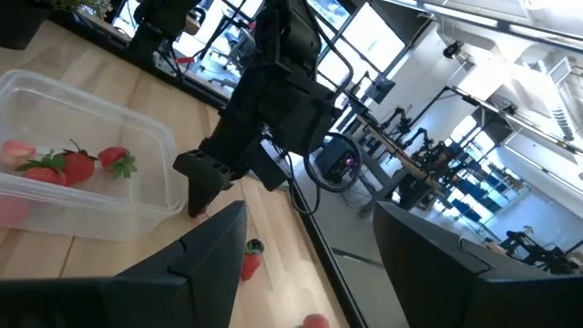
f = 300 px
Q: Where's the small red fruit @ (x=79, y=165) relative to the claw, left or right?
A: left
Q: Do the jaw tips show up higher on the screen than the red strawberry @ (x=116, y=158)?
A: no
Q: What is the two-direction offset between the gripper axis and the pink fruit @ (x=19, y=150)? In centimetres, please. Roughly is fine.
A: left 29 centimetres, down 4 centimetres
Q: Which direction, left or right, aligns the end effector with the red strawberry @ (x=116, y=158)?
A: left
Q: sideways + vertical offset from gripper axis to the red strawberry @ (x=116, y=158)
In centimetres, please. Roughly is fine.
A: left 22 centimetres, down 6 centimetres
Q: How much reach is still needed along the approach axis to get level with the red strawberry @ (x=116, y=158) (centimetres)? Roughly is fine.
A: about 24 centimetres
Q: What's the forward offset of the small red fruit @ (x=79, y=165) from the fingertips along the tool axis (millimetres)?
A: about 194 millimetres
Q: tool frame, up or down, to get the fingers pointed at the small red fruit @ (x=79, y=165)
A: down
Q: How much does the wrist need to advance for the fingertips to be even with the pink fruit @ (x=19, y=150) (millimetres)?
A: about 195 millimetres
